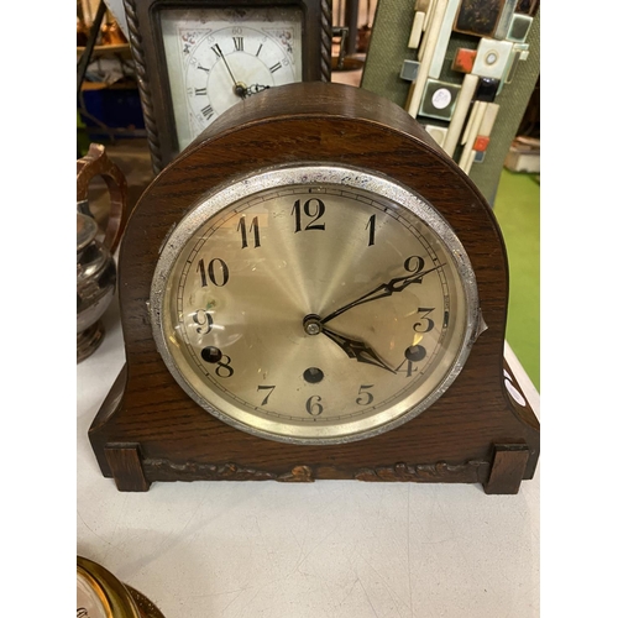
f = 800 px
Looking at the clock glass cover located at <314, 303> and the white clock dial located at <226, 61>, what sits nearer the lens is the clock glass cover.
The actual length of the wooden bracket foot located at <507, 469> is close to 3.5 cm.
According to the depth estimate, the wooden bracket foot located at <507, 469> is 53.3 cm from the camera.
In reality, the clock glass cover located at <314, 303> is 20.0 cm wide.
